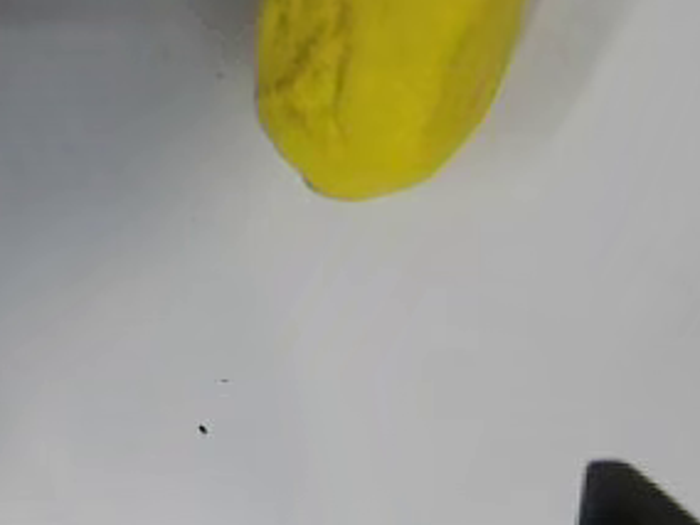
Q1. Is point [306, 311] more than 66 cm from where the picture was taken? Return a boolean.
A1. False

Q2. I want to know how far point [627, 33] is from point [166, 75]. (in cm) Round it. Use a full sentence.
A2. The Euclidean distance from point [627, 33] to point [166, 75] measures 10 cm.

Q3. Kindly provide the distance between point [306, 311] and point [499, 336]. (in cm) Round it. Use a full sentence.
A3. The distance of point [306, 311] from point [499, 336] is about 4 cm.

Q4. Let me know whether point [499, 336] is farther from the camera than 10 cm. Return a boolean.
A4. True

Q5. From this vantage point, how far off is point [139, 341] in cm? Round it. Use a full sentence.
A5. The distance between the lens and point [139, 341] is 28 cm.

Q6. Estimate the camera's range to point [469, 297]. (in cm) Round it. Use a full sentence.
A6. Point [469, 297] is at a depth of 27 cm.

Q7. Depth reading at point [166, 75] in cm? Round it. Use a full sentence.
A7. Measured from the camera, point [166, 75] is 27 cm away.

